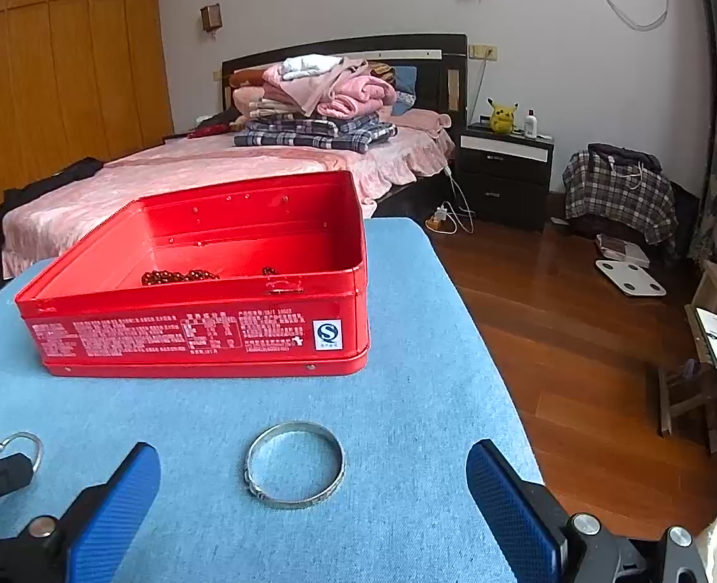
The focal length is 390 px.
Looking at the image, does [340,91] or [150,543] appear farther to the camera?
[340,91]

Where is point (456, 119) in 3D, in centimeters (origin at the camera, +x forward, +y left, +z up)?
(206.6, -58.8, 101.1)

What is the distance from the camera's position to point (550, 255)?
5.230 feet

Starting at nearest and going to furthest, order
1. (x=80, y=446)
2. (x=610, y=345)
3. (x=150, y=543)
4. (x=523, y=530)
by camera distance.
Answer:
1. (x=523, y=530)
2. (x=150, y=543)
3. (x=80, y=446)
4. (x=610, y=345)

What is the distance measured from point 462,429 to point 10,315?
0.454m

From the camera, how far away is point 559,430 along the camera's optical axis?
76.5cm

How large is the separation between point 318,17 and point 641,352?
2.622 meters

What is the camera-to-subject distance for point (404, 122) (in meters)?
1.901

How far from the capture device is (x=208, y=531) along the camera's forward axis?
0.437 feet

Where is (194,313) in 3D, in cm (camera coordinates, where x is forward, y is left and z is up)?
(19.5, 8.8, -1.1)

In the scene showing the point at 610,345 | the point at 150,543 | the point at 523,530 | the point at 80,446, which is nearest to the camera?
the point at 523,530

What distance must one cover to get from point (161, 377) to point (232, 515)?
113 mm

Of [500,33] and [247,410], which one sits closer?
[247,410]

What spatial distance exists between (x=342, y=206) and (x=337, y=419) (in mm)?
242

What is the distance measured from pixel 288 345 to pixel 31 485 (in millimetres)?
175

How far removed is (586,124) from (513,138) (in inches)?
22.72

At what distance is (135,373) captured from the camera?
0.706 feet

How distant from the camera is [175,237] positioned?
0.401 m

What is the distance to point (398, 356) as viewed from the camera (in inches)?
9.28

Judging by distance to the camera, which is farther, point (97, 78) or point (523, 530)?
point (97, 78)

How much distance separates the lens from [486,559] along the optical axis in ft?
0.398

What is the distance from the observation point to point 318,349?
21.0 cm

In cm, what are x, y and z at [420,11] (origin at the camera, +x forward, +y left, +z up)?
(188.0, -42.9, 170.4)
